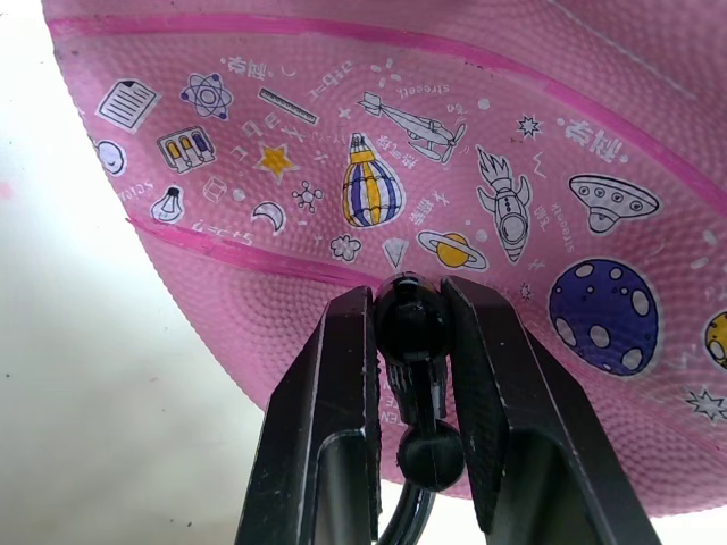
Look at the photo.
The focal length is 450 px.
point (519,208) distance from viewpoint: 10.4 centimetres.
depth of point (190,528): 16.2 centimetres.
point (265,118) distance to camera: 11.2 centimetres.
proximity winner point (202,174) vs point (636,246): Point (636,246).
